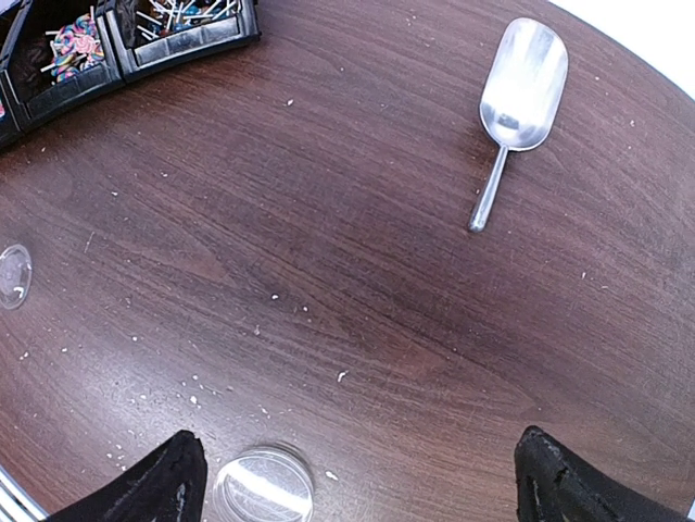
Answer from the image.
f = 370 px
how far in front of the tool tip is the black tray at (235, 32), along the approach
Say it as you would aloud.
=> nine inches
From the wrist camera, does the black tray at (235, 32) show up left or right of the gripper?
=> left
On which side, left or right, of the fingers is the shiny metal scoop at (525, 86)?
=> right
